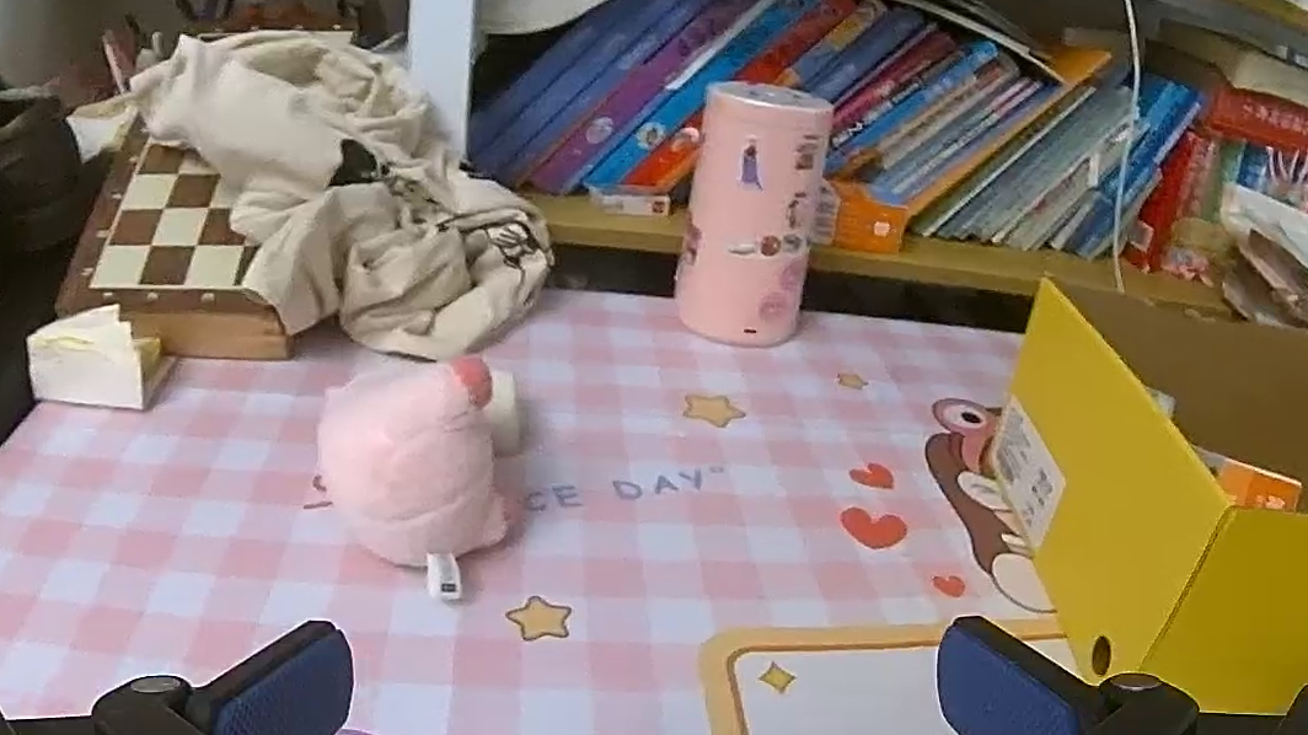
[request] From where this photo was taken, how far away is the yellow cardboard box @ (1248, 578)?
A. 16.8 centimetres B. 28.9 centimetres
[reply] B. 28.9 centimetres
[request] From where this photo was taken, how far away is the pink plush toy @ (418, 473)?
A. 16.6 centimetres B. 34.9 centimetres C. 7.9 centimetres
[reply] B. 34.9 centimetres
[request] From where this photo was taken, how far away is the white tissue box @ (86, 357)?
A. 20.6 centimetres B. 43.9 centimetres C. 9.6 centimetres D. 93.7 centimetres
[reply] B. 43.9 centimetres
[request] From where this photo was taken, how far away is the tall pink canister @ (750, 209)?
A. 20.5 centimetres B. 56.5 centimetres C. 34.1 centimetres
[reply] B. 56.5 centimetres
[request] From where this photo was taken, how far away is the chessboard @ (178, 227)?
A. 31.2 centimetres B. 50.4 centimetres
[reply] B. 50.4 centimetres
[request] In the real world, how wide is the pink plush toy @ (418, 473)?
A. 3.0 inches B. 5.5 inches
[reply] A. 3.0 inches
